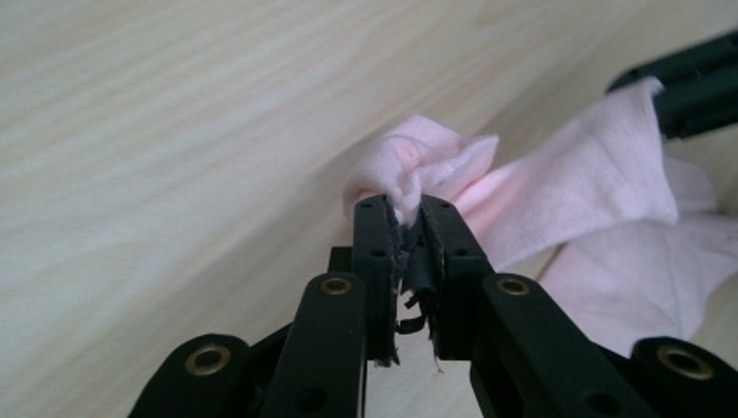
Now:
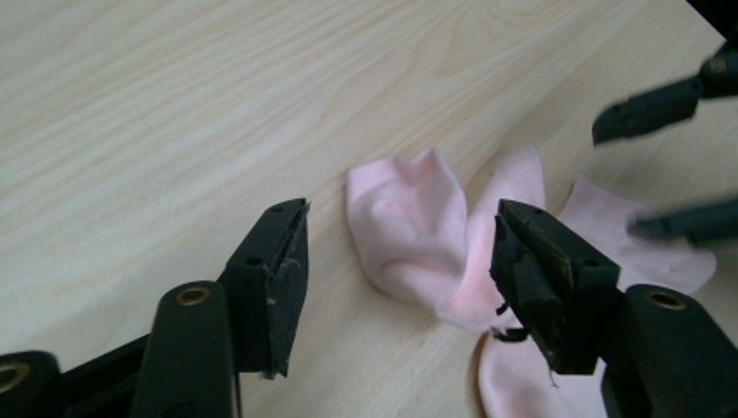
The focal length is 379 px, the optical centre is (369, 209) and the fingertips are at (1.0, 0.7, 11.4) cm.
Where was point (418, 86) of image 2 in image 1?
[454, 33]
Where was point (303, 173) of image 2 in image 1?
[331, 117]
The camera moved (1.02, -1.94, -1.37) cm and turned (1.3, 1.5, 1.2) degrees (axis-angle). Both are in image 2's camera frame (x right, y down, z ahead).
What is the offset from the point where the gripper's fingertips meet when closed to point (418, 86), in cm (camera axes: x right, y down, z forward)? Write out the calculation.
Match in image 1: (454, 33)
Lens distortion: small
Without the rotation = (454, 33) rotated by (-1.3, -1.5, -1.2) degrees = (439, 43)
Shift in y = 43 − 86 = -43 px
Pixels from centre = 43 − 209 = -166 px
Depth = (focal length × move down − pixels from centre × move ahead) ÷ shift = (379 × (-1.94) − (-166) × (-1.37)) ÷ (-43) = (-735.26 − 227.42) ÷ (-43) = -962.68 ÷ (-43) = 22.4 cm
Right of the camera = (x − centre x) × depth ÷ focal length = (418 − 369) × 22.4 ÷ 379 = 2.9 cm
Down from the camera = (y − centre y) × depth ÷ focal length = (86 − 209) × 22.4 ÷ 379 = -7.3 cm
From the fingertips = (right, down, depth) − fingertips = (2.9, -7.3, 22.4) − (1.0, 0.7, 11.4) = (1.9, -8.0, 11.0) cm
If I closed now, would that point be between the fingertips? no
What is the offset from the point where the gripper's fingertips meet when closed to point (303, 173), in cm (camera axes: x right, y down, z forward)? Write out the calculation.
Match in image 1: (331, 117)
Lens distortion: small
Without the rotation = (331, 117) rotated by (-1.3, -1.5, -1.2) degrees = (319, 127)
Shift in y = 127 − 173 = -46 px
Pixels from centre = 127 − 209 = -82 px
Depth = (focal length × move down − pixels from centre × move ahead) ÷ shift = (379 × (-1.94) − (-82) × (-1.37)) ÷ (-46) = (-735.26 − 112.34) ÷ (-46) = -847.6 ÷ (-46) = 18.4 cm
Right of the camera = (x − centre x) × depth ÷ focal length = (303 − 369) × 18.4 ÷ 379 = -3.2 cm
Down from the camera = (y − centre y) × depth ÷ focal length = (173 − 209) × 18.4 ÷ 379 = -1.7 cm
From the fingertips = (right, down, depth) − fingertips = (-3.2, -1.7, 18.4) − (1.0, 0.7, 11.4) = (-4.2, -2.4, 7.0) cm
If I closed now, would that point be between the fingertips? no
